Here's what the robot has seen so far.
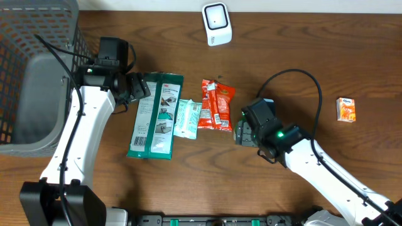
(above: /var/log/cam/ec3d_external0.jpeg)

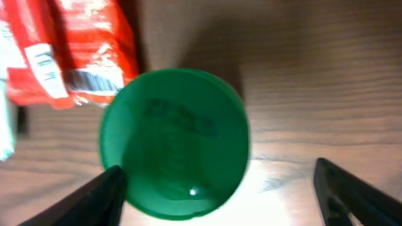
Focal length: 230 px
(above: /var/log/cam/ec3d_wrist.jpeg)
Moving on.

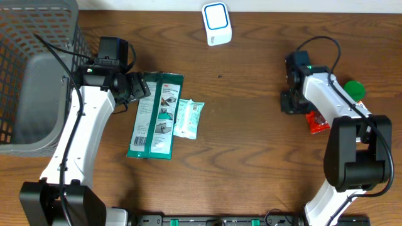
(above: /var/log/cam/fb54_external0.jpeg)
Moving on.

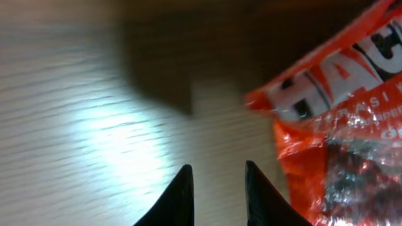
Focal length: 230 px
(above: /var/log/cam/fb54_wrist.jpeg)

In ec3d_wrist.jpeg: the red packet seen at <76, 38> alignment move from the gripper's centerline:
left by 8.9 cm, up by 4.6 cm
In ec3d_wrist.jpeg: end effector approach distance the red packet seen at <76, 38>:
7.7 cm
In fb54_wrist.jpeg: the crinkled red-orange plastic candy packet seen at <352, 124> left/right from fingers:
right by 6.4 cm
